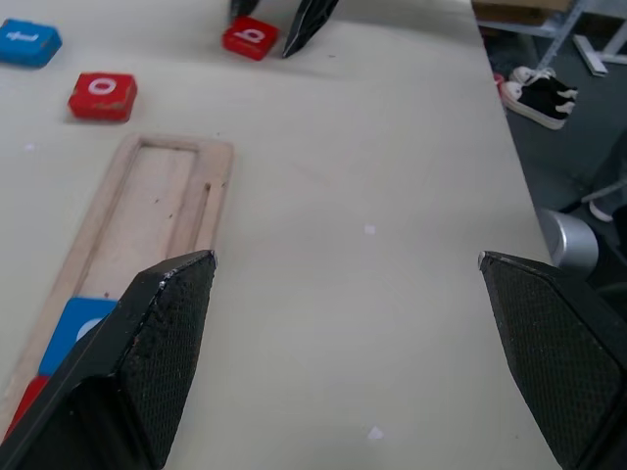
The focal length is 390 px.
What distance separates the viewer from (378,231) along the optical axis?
0.19 m

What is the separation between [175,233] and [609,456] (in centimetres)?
16.1

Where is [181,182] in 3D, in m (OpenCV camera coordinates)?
(-0.065, -0.027, 0.191)

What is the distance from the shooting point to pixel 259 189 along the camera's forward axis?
191 millimetres

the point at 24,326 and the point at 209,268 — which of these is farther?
the point at 24,326

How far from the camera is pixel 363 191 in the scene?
0.652 feet

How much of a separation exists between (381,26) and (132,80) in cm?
18.3

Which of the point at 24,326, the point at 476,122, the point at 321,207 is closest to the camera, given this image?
the point at 24,326

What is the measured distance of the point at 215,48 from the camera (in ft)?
0.83

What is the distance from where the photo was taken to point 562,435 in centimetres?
6.9

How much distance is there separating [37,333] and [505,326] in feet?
0.52

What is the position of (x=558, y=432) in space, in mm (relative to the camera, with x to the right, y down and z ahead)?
(45, 36, 71)

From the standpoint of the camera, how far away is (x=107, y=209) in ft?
0.58

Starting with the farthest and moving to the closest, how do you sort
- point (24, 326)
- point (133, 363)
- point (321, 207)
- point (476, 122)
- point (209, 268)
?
1. point (476, 122)
2. point (321, 207)
3. point (24, 326)
4. point (209, 268)
5. point (133, 363)

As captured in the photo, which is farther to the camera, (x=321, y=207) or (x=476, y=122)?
(x=476, y=122)

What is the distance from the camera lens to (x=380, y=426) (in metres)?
0.14

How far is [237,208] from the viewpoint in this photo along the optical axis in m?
0.18

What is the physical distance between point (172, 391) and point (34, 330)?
0.10 metres

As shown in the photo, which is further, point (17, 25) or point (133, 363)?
point (17, 25)

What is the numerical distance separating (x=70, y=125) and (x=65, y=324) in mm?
117

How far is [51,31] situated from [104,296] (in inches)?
7.33

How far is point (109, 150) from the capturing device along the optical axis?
199mm

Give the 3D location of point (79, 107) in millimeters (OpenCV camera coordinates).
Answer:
(-125, -70, 205)
